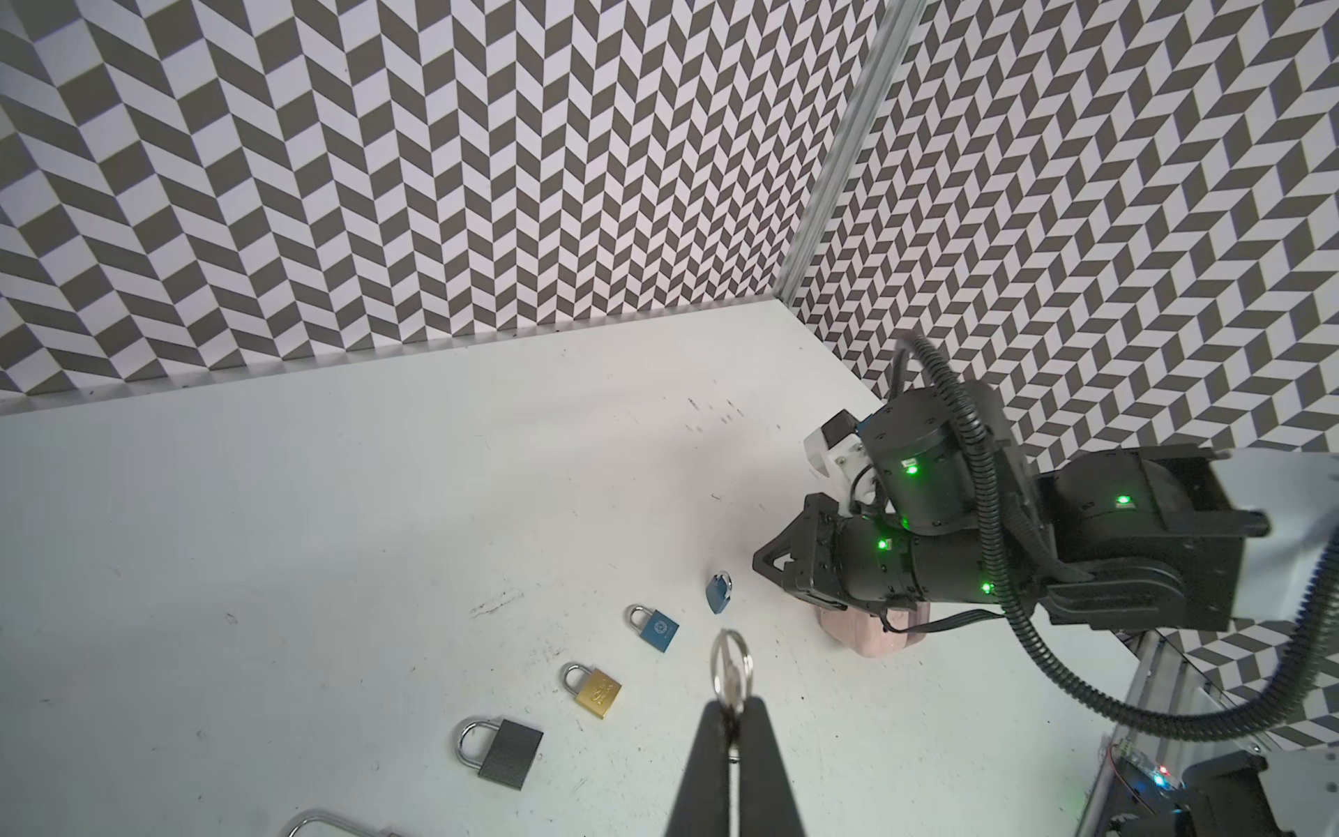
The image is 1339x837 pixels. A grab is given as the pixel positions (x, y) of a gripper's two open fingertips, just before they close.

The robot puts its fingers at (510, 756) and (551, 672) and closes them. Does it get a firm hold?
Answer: No

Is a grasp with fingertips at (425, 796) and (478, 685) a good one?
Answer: No

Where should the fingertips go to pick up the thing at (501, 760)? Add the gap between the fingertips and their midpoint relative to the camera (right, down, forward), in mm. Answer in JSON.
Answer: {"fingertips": [[475, 800], [519, 704]], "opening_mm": 53, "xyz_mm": [-149, 178, 306]}

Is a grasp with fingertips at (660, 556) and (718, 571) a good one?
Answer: No

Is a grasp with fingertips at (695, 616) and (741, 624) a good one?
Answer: No

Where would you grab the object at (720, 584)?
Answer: [[696, 586], [741, 595]]

